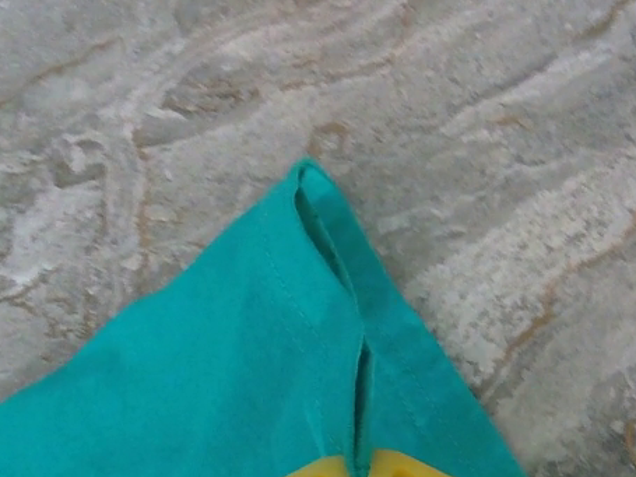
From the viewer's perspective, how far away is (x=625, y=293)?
0.139 meters

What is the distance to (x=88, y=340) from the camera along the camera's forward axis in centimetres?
19.9

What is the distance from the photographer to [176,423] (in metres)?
0.178

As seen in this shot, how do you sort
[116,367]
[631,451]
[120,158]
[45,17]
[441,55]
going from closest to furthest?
[631,451] < [441,55] < [116,367] < [120,158] < [45,17]

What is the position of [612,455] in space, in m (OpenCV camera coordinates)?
(0.077, 0.057, 0.133)

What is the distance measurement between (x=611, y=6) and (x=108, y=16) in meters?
0.182

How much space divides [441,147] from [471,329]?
0.182 ft

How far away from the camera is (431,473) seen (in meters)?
0.079

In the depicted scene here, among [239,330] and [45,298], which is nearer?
[239,330]

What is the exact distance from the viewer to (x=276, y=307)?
0.555 feet

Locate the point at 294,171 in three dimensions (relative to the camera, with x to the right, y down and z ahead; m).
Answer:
(-0.007, -0.021, 0.179)

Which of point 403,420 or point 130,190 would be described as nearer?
point 403,420

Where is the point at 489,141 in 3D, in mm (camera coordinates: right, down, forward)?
(51, -28, 160)

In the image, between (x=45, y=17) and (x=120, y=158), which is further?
(x=45, y=17)

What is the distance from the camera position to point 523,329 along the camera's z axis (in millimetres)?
147

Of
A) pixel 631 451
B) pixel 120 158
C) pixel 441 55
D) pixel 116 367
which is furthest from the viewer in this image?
pixel 120 158

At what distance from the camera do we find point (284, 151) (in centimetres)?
18.6

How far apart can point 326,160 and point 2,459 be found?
16.1 cm

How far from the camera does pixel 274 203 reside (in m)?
0.177

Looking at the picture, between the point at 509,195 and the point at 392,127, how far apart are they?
4.2 centimetres

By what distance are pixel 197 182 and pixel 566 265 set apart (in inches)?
4.91

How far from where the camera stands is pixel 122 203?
20.9 centimetres

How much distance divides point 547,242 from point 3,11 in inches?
9.59
